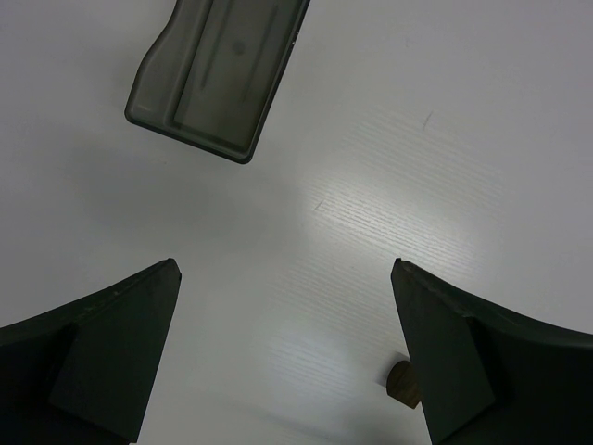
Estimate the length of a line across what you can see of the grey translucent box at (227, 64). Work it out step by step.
True span ≈ 9.4 cm
Edges: (157, 38), (279, 83)
Apparent span = √((279 − 157)² + (83 − 38)²) = 130 px
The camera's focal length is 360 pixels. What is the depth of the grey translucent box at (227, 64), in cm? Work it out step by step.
Depth = focal length × true span / apparent span = 360 × 9.4 / 130 = 26.0 cm
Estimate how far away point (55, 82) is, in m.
0.27
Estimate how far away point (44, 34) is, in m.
0.26
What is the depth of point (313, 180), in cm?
29.3
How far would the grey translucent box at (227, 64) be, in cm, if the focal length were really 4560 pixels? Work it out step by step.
Depth = focal length × true span / apparent span = 4560 × 9.4 / 130 = 329.7 cm
